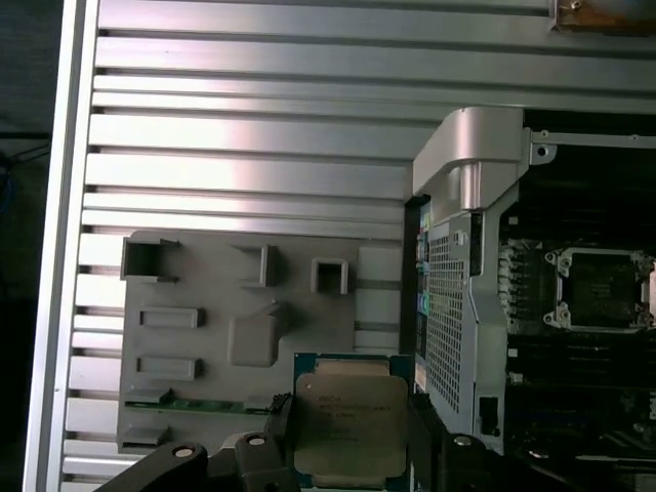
Seen from the camera, the cpu at (x=349, y=416) lies at a depth of fifteen centimetres.
The estimated distance from the spot at (x=605, y=41) to the cpu at (x=349, y=416) is forty-five centimetres.
The distance from the camera to the spot at (x=112, y=122) is forty centimetres.
Measured from the camera, the spot at (x=391, y=17) is forty centimetres away.
